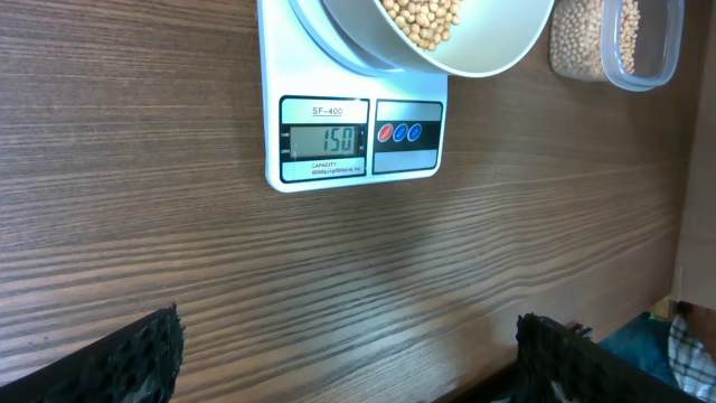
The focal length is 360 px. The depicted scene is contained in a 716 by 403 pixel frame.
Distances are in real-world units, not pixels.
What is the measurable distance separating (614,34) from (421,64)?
0.27 m

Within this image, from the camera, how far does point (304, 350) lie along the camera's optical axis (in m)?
0.28

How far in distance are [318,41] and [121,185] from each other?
141 millimetres

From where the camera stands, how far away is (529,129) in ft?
1.32

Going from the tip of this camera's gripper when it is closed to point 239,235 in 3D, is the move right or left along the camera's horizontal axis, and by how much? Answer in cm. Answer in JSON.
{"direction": "left", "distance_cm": 7.8}

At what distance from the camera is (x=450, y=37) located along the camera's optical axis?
0.25 metres

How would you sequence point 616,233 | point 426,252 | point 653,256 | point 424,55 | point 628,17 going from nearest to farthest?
point 424,55, point 426,252, point 628,17, point 616,233, point 653,256

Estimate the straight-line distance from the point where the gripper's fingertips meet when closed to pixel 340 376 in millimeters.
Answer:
236

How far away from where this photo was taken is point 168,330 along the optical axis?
8.8cm

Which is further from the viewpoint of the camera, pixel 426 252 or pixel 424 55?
pixel 426 252

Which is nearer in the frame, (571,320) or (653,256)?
(571,320)

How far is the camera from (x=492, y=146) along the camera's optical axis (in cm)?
37.1

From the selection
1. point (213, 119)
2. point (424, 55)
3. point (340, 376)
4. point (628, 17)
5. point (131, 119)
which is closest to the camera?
point (424, 55)

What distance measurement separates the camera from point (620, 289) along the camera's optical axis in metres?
0.60

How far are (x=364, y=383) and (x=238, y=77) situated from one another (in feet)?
0.87

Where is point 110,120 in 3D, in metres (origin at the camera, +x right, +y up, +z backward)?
(-0.134, 0.044, -0.193)

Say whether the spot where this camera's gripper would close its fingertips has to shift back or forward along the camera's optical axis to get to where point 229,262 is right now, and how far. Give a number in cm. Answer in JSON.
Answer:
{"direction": "forward", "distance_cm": 14.4}

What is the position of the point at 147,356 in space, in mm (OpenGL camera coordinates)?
(-47, -34, -79)

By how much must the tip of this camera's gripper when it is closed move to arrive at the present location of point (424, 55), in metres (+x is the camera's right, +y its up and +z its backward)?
(0.032, 0.104, -0.078)

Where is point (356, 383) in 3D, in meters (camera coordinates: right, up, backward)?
(-0.002, -0.156, -0.313)

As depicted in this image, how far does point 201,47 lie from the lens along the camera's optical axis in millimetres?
212

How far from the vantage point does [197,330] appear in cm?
23.3

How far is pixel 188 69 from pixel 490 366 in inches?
16.87

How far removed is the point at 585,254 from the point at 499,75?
31.5cm

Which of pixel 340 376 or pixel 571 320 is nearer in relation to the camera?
pixel 340 376

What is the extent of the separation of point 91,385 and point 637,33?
585mm

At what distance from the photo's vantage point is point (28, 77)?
0.17 m
